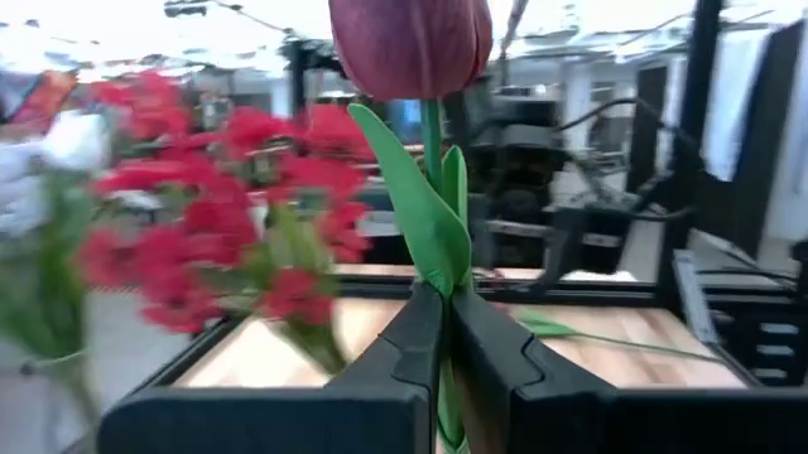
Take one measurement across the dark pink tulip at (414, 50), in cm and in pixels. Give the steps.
Real size ~ 3.7 cm
Endpoints: (336, 50), (490, 50)
Apparent size = 490 - 336 = 154 px
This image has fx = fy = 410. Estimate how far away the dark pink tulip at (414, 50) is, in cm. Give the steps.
Depth = focal length * real size / apparent size = 410 * 3.7 / 154 = 9.9 cm
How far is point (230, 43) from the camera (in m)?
4.635
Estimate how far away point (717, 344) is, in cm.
57.8
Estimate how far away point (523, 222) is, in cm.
35.8
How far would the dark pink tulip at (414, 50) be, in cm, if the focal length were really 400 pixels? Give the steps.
Depth = focal length * real size / apparent size = 400 * 3.7 / 154 = 9.6 cm
